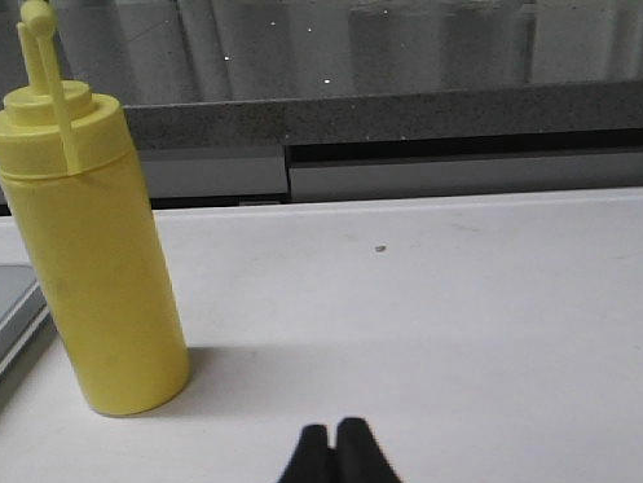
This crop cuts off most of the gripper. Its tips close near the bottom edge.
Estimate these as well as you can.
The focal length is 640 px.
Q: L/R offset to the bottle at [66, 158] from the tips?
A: Left: 5 inches
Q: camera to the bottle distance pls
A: 11 inches
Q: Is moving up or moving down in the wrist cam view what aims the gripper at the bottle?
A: Up
